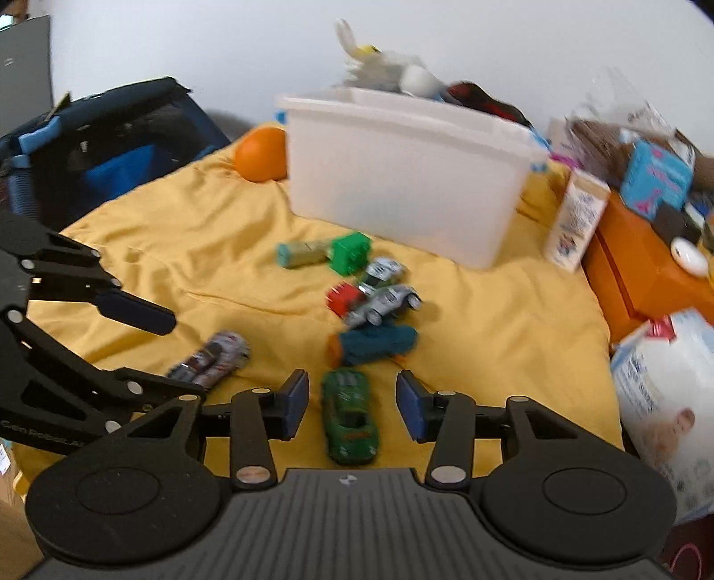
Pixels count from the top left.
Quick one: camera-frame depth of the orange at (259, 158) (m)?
0.407 metres
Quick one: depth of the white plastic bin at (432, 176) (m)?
0.277 metres
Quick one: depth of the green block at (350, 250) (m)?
0.280 metres
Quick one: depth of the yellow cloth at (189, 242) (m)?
0.309 metres
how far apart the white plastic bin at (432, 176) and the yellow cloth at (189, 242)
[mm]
245 millimetres
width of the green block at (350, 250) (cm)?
3.3 centimetres
